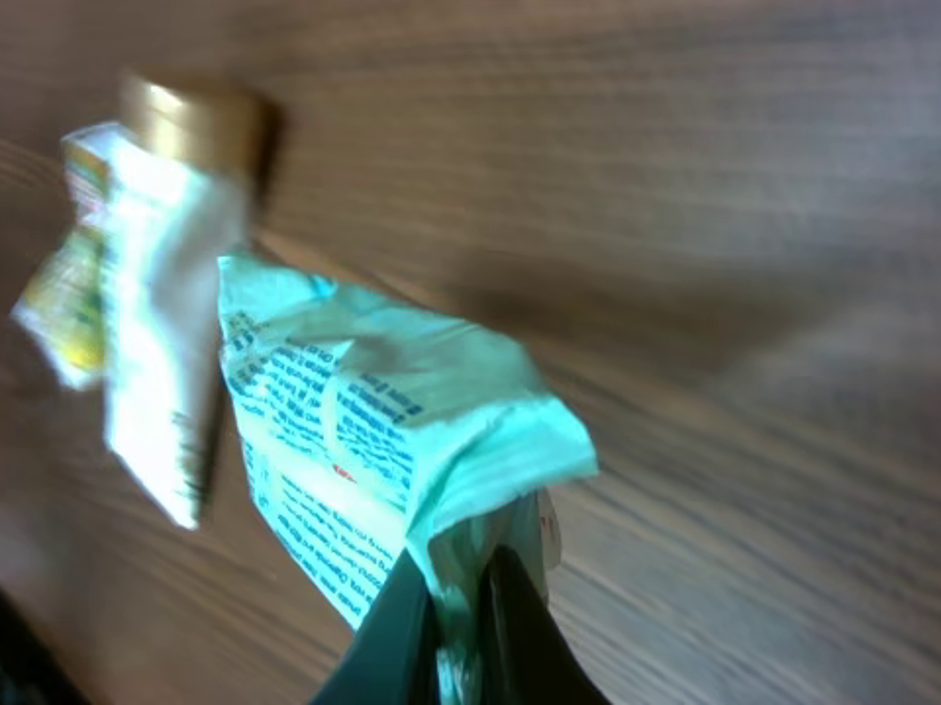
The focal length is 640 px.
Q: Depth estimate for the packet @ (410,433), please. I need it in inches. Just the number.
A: 3.8
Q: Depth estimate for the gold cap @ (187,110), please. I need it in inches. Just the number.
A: 9.2
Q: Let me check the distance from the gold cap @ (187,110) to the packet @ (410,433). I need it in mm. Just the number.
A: 194
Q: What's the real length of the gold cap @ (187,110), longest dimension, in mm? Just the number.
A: 50
